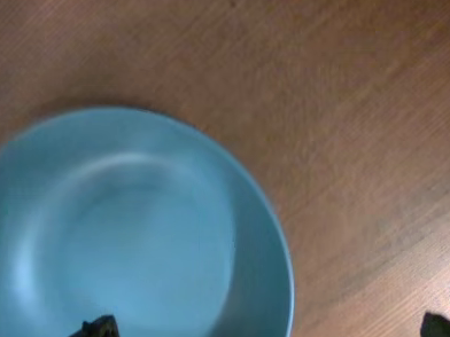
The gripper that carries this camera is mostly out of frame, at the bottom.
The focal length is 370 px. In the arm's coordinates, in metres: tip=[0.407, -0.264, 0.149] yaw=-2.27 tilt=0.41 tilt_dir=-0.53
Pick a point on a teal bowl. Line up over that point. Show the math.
Teal bowl: pixel (116, 222)
Where the gripper would land: (278, 253)
Offset right in the picture ~ -0.111 m
Offset up in the picture ~ 0.015 m
Picture right, in the arm's axes = (cos(yaw), sin(yaw)) = (cos(-2.27), sin(-2.27)) = (-0.644, -0.765)
Picture up, in the arm's axes = (-sin(yaw), cos(yaw)) = (0.765, -0.644)
Move = offset right * picture right + offset up * picture up = -0.111 * (-0.644, -0.765) + 0.015 * (0.765, -0.644) = (0.083, 0.075) m
Target = tip + move = (0.407, -0.264) + (0.083, 0.075) = (0.490, -0.189) m
Distance to move = sqrt(0.083**2 + 0.075**2) = 0.112 m
Lined up already (within 0.02 m)? 0.112 >= 0.02, so no
